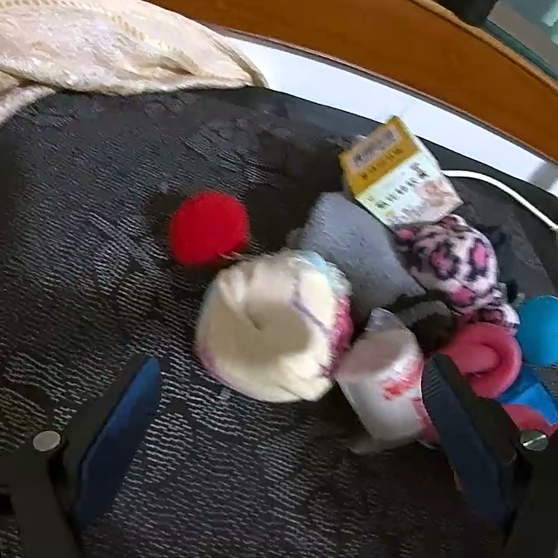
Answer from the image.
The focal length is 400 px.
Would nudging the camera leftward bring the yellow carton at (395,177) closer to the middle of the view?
no
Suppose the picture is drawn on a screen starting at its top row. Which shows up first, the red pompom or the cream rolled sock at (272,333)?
the red pompom
